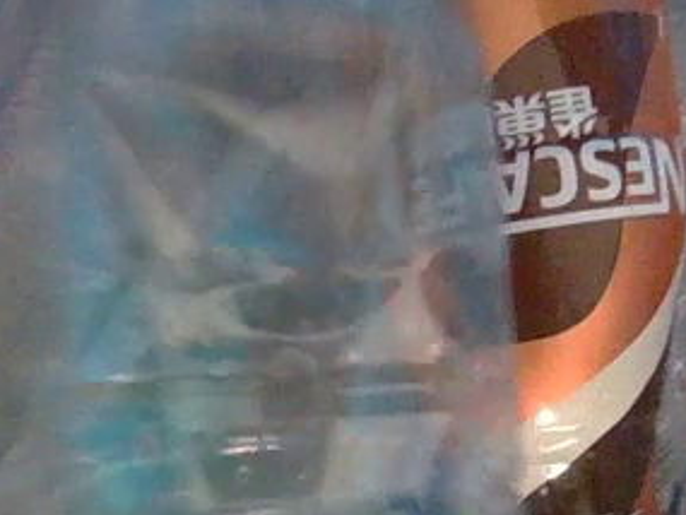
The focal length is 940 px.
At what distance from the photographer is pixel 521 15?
152 mm

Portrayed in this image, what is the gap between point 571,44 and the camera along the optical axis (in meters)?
0.15

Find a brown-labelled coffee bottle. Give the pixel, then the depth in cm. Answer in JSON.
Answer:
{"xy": [569, 246], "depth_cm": 14.9}

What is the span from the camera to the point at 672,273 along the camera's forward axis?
0.16 meters

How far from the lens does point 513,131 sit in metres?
0.15

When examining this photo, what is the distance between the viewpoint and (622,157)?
150 millimetres

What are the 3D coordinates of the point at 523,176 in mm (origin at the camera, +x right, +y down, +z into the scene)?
(28, -12, 149)

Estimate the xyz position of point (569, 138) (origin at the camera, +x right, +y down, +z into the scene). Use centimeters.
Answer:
(3.4, -1.8, 14.9)

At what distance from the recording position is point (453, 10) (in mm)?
154

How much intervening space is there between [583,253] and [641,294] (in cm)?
1.3

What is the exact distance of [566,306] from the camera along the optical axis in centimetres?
15.0

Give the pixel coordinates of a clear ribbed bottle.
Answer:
(268, 489)

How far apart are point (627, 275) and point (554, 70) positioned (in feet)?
0.11

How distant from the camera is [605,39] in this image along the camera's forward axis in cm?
15.2
